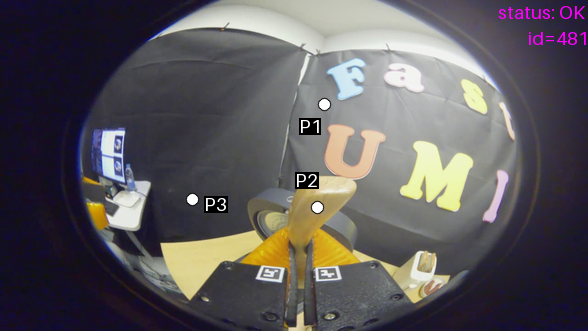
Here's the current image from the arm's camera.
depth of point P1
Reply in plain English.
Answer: The distance from the camera to point P1 is 82.4 centimeters.
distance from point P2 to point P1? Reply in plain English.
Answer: Taking depth into account, point P2 and point P1 are 89.5 centimeters apart.
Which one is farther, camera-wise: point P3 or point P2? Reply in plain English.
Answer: Between point P3 and point P2, the more distant from the lens is point P3.
